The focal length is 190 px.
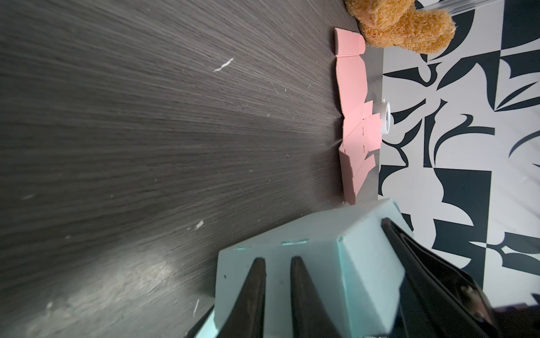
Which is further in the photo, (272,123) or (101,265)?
(272,123)

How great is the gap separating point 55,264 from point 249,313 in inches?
3.71

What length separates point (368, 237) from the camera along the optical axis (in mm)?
111

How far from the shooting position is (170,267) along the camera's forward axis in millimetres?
125

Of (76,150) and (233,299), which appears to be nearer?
(76,150)

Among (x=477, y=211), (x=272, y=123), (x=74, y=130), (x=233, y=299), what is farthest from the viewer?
(x=477, y=211)

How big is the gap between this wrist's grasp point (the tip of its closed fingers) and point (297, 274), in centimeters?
1.9

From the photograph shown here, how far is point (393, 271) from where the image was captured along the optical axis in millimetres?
112

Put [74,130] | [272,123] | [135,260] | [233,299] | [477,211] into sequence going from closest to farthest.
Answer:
1. [74,130]
2. [135,260]
3. [233,299]
4. [272,123]
5. [477,211]

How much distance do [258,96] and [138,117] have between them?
0.10 metres

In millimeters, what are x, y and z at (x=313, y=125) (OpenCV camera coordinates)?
(53, -48, 272)

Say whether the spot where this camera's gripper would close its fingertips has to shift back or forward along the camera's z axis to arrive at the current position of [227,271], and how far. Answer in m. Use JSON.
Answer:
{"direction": "forward", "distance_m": 0.045}

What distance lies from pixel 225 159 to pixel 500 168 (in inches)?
31.42

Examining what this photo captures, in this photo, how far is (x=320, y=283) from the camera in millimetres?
89

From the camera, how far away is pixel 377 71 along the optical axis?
59.6cm

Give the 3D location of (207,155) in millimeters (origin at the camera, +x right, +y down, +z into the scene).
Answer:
(-52, -4, 142)

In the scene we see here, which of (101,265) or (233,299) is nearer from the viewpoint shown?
(101,265)

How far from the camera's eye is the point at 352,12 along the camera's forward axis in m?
0.34

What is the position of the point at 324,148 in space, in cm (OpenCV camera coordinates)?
(7.6, -2.0, 30.3)

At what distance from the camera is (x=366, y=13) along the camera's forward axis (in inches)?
12.45

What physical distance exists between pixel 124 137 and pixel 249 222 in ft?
0.39

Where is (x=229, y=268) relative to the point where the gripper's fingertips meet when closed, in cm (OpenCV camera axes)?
(-3.4, 2.2, 4.4)

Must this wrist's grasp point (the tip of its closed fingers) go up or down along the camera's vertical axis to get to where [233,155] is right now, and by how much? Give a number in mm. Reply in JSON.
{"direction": "up", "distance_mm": 56}

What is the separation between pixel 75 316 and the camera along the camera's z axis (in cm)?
9.1

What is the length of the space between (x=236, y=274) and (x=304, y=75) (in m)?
0.22

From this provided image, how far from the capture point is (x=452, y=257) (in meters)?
0.62

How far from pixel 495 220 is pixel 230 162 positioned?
2.656 ft
